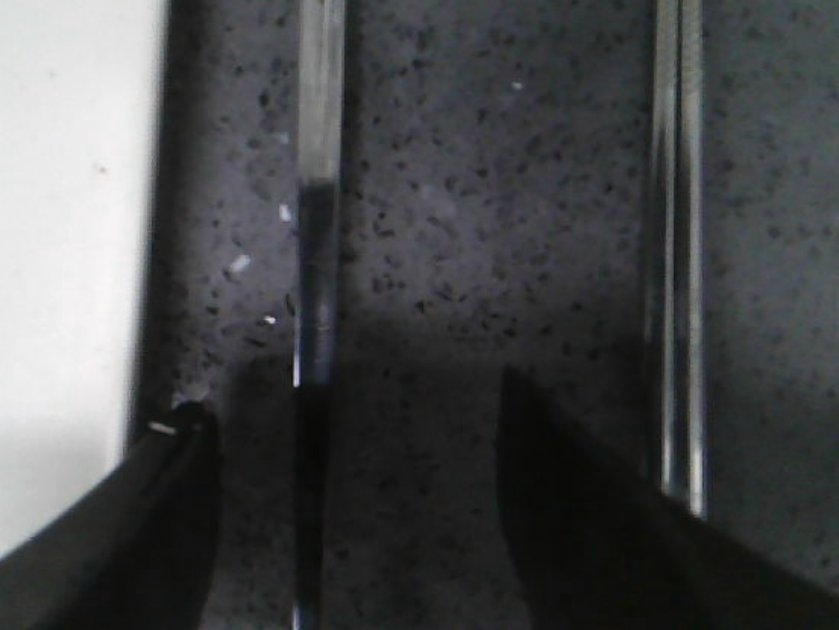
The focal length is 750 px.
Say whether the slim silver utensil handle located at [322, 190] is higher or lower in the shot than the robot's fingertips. The slim silver utensil handle located at [322, 190] is higher in the shot.
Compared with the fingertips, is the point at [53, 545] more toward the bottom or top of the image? The point at [53, 545] is closer to the bottom edge than the fingertips.
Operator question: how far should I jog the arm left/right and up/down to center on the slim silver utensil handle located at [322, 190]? Move 8 mm left and 33 mm up.
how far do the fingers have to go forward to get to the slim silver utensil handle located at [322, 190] That'd be 32 mm.
